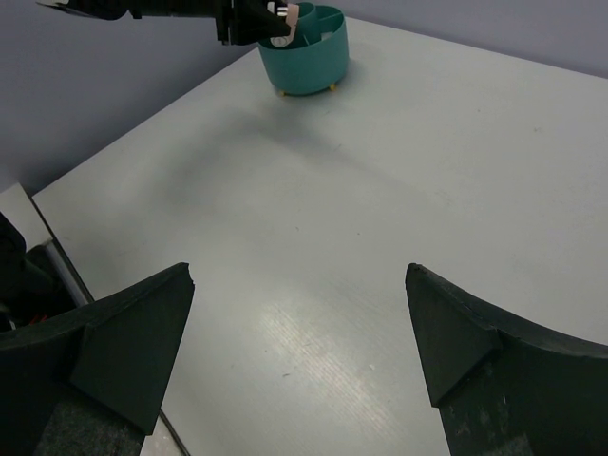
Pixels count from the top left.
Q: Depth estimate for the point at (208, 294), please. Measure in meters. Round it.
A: 0.44 meters
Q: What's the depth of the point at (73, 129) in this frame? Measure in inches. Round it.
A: 26 inches
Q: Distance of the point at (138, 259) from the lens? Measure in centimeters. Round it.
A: 49 centimeters
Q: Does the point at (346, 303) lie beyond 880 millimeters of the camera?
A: No
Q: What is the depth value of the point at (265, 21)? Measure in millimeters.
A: 504 millimeters
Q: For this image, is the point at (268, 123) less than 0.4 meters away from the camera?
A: No
